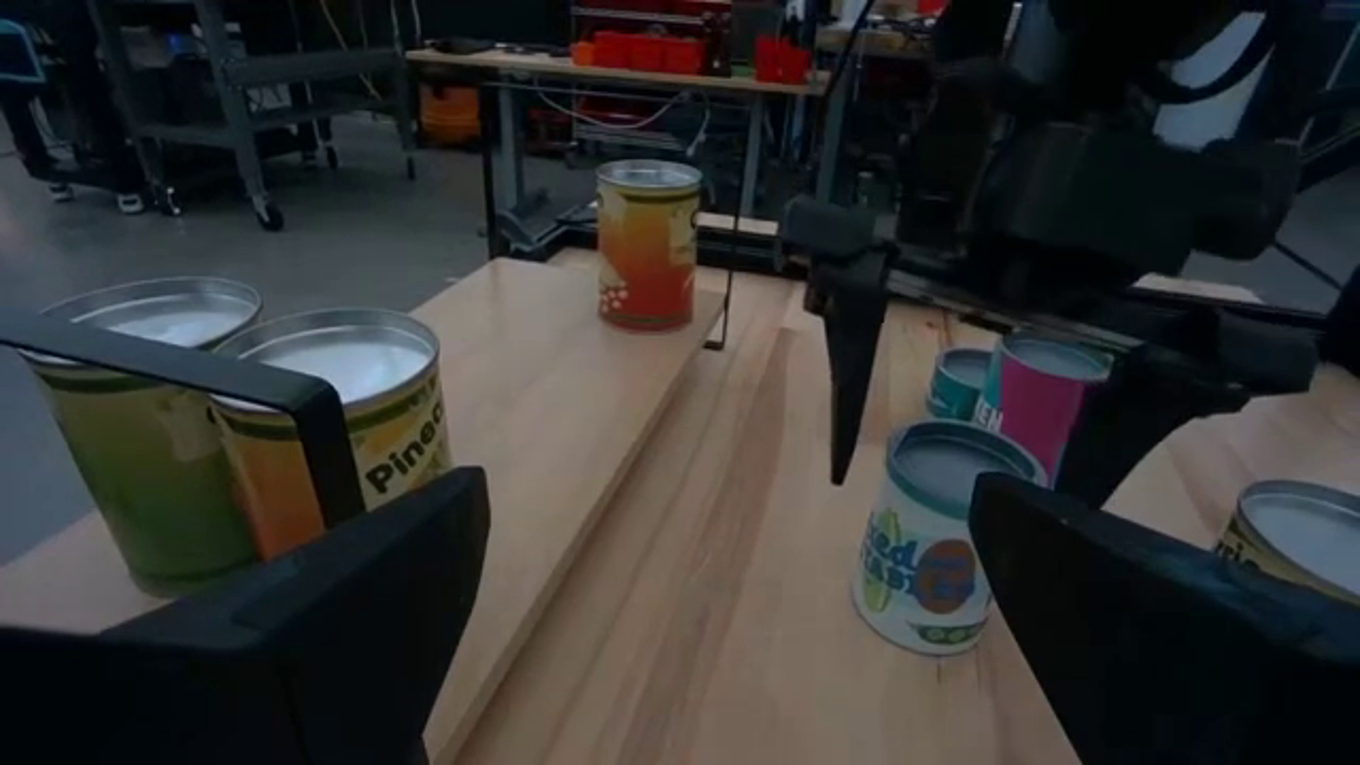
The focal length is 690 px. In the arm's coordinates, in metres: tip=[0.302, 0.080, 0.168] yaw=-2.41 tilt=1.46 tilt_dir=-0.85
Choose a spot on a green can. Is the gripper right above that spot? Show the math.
Green can: at (134, 423)
Where the gripper would land: below the picture
Gap right in the picture: about -0.179 m
Gap up in the picture: about 0.095 m
Picture right, in the arm's axes = (cos(yaw), sin(yaw)) = (cos(-2.41), sin(-2.41)) = (-0.744, -0.668)
Picture up, in the arm's axes = (-sin(yaw), cos(yaw)) = (0.668, -0.744)
Move = gap right * picture right + gap up * picture up = -0.179 * (-0.744, -0.668) + 0.095 * (0.668, -0.744) = (0.197, 0.049) m
Goal = tip + move = (0.302, 0.080) + (0.197, 0.049) = (0.499, 0.129) m
Distance to move = sqrt(0.197^2 + 0.049^2) = 0.203 m
Lined up (within 0.02 m)? 0.203 >= 0.02, so no
